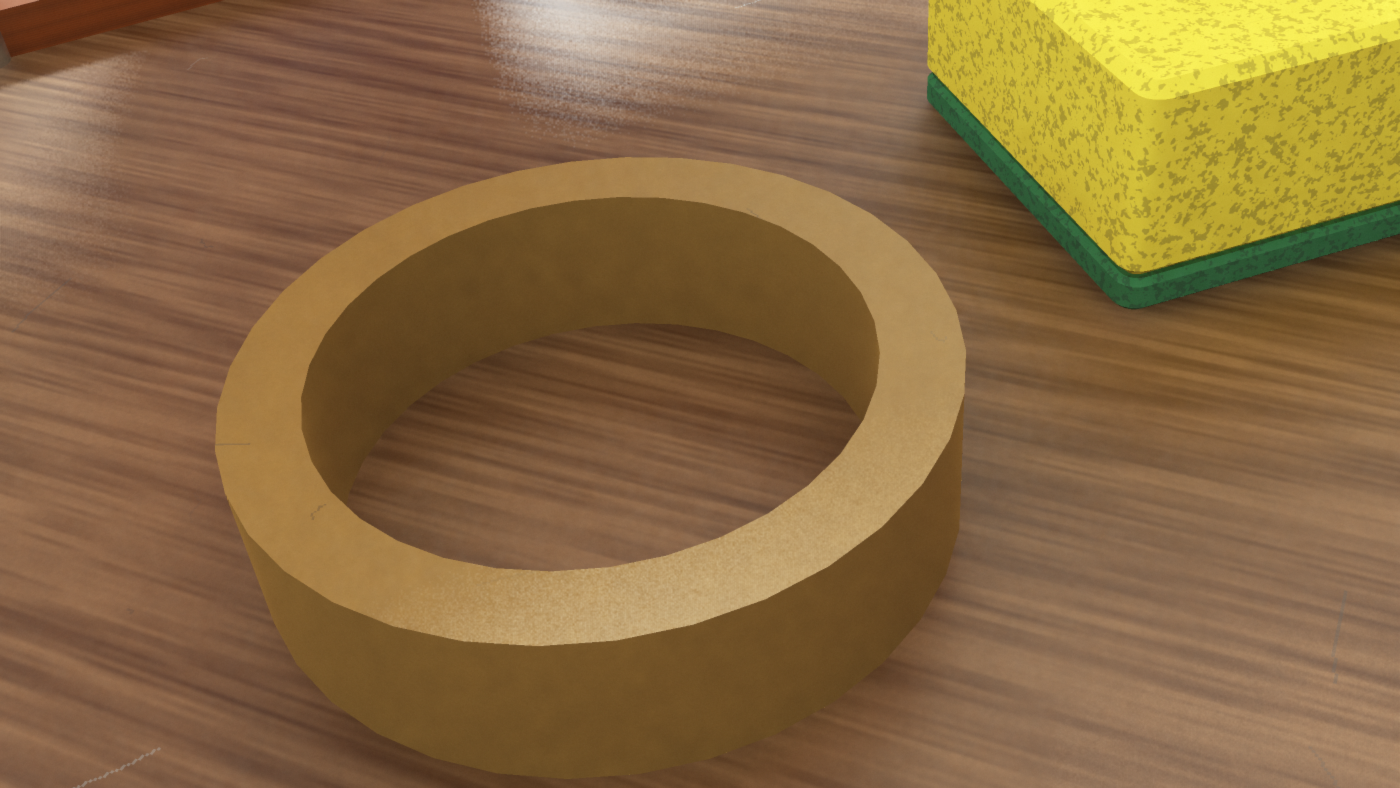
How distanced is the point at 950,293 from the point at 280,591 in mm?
116

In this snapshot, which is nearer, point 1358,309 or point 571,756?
point 571,756

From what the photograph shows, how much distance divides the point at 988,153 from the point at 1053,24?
3.8cm

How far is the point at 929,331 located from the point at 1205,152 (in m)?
0.06

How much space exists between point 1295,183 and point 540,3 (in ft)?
0.55

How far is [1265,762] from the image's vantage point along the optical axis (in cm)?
18.4

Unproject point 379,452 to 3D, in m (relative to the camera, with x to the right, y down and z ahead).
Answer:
(-0.047, 0.009, 0.236)

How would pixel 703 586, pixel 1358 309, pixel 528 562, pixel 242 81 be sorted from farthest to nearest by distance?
1. pixel 242 81
2. pixel 1358 309
3. pixel 528 562
4. pixel 703 586

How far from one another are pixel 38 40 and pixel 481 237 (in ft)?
0.53

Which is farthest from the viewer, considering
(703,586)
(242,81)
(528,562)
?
(242,81)

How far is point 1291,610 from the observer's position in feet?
0.66

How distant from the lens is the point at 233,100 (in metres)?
0.32

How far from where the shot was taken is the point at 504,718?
183mm

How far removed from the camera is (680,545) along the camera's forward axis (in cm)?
21.7

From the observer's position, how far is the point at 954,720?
0.628 ft

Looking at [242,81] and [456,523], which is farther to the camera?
[242,81]

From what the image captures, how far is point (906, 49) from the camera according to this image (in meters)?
0.32

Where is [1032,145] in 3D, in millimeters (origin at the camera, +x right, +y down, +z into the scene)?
(54, -40, 260)

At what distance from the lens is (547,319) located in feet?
0.83

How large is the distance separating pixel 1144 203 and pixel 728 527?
0.08 metres

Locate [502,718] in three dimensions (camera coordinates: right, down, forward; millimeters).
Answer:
(-23, 37, 183)

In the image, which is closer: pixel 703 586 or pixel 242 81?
pixel 703 586

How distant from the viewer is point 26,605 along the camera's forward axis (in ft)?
0.72
